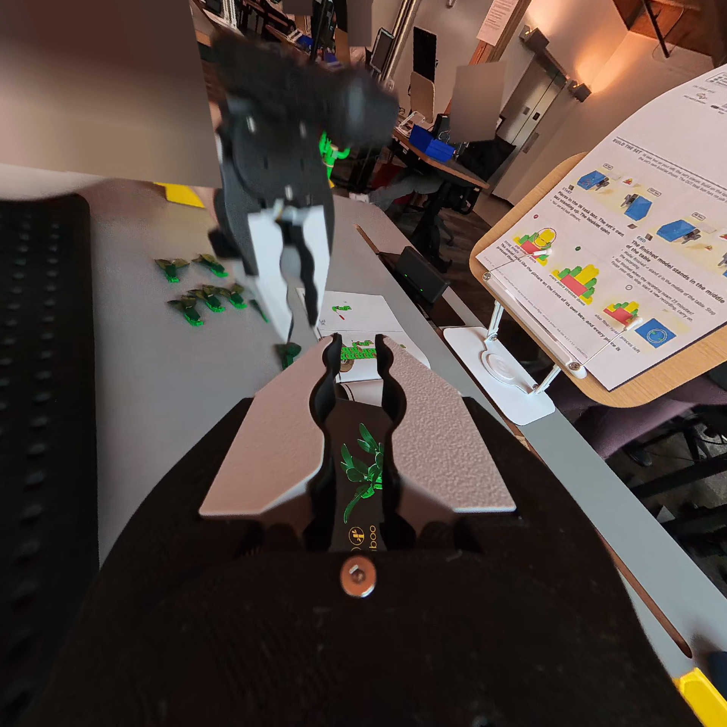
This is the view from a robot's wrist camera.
The nearer to the camera, of the spot at pixel x=46, y=222 and the spot at pixel x=9, y=487, is the spot at pixel x=9, y=487.
Comparing the spot at pixel x=22, y=456 with the spot at pixel x=557, y=47, the object at greater depth is the spot at pixel x=557, y=47.
The camera is separated from the spot at pixel x=328, y=495 by 0.23 metres.
For the spot at pixel x=70, y=373 versus the spot at pixel x=383, y=68, the deeper object is the spot at pixel x=383, y=68.
The spot at pixel x=9, y=487 and the spot at pixel x=383, y=68 sit about 4.70 metres from each other.
